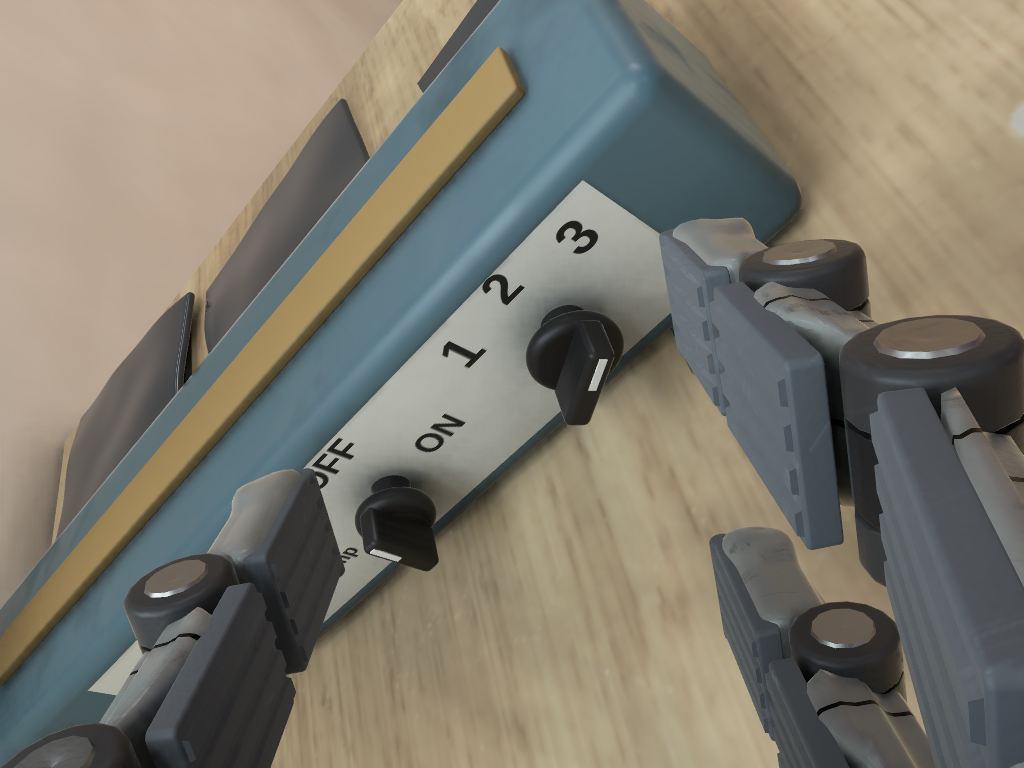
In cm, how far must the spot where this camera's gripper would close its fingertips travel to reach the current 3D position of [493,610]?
15.0

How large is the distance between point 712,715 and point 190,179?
3.088ft

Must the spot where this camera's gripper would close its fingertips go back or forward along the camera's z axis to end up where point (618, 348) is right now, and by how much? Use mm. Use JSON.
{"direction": "forward", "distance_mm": 103}

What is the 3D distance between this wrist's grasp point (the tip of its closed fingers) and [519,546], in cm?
14.7

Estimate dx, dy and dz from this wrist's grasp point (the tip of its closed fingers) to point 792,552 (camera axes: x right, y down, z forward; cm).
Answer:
(4.6, 0.4, 1.2)

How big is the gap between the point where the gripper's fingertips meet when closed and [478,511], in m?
0.167

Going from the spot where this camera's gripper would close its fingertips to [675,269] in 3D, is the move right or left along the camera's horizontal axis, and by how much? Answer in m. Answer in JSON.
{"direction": "right", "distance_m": 0.024}

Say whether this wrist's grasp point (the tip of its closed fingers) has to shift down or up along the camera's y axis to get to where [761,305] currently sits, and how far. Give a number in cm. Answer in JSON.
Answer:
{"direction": "up", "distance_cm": 3.2}

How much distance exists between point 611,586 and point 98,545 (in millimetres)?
193

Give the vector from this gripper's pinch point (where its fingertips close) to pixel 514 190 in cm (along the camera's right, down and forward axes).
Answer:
(0.1, -7.0, 8.6)

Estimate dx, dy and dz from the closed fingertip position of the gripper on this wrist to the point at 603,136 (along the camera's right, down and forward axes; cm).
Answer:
(2.1, -8.0, 7.5)

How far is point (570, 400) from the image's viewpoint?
0.243 m

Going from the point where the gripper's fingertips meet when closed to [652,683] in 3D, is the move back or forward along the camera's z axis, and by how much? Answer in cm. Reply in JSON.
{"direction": "forward", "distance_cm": 9.2}

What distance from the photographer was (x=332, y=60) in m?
1.531

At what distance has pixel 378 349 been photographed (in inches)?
10.05

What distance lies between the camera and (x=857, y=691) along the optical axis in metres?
0.125

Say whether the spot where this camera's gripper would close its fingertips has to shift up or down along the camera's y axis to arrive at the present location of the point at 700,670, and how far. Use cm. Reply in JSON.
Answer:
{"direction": "down", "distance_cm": 4.5}

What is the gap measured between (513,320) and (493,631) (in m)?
0.096

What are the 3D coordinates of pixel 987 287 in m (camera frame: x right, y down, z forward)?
(0.103, -0.021, 0.209)

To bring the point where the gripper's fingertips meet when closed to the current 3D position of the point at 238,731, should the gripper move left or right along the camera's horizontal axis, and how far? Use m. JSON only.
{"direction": "left", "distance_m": 0.032}
